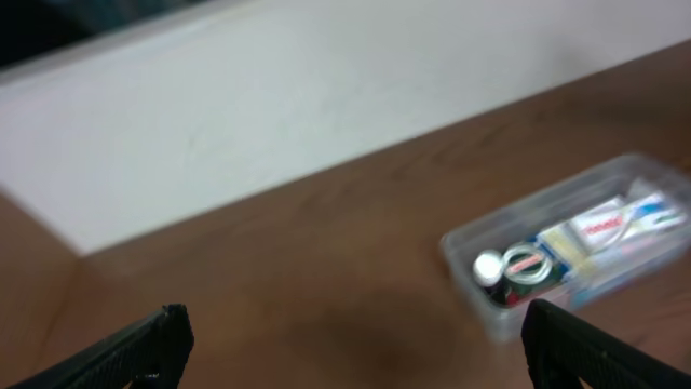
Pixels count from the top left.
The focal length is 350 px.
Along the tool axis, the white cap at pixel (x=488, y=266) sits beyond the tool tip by 10 in.
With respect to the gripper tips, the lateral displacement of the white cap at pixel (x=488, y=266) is 6 in to the right.
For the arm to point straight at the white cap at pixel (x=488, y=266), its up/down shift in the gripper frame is 7 in down.
